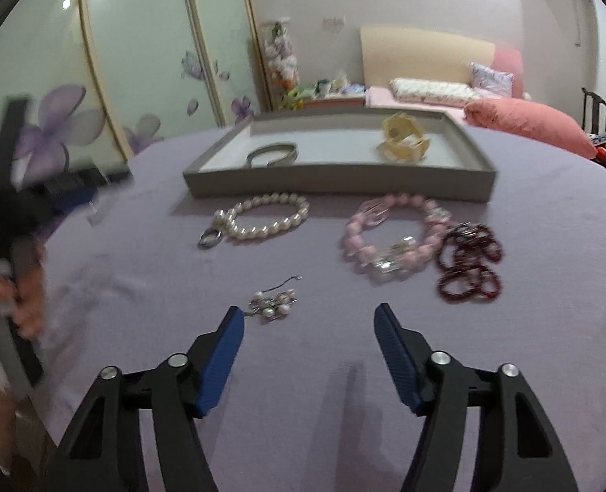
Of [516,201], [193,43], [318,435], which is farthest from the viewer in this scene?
[193,43]

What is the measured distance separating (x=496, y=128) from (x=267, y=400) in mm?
1267

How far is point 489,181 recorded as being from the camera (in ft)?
0.587

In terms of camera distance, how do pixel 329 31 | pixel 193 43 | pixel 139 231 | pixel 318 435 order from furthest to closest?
pixel 329 31 > pixel 193 43 > pixel 139 231 > pixel 318 435

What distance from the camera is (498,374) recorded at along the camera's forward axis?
56 millimetres

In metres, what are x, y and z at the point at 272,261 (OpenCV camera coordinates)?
(-0.023, 0.011, 0.189)

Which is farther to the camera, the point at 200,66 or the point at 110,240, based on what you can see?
the point at 200,66

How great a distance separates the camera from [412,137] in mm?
311

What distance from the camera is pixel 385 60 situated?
157.4cm

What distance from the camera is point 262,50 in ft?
5.494

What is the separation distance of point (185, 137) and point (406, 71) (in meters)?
1.938

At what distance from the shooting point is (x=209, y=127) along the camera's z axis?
1.367 m

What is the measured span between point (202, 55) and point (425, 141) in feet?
5.068

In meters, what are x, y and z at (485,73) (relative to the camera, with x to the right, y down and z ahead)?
(1.441, -1.378, 1.274)

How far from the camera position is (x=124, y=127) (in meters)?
0.782

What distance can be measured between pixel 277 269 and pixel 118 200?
0.349m

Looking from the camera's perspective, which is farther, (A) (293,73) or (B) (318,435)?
(A) (293,73)

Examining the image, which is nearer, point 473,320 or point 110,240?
point 473,320

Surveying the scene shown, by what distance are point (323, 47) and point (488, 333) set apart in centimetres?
231.1

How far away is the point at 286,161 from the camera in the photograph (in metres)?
0.292

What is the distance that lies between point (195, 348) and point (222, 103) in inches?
67.54

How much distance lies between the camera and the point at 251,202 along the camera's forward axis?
240 millimetres

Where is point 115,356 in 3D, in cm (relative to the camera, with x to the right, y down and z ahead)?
(-14.3, 8.4, 14.1)
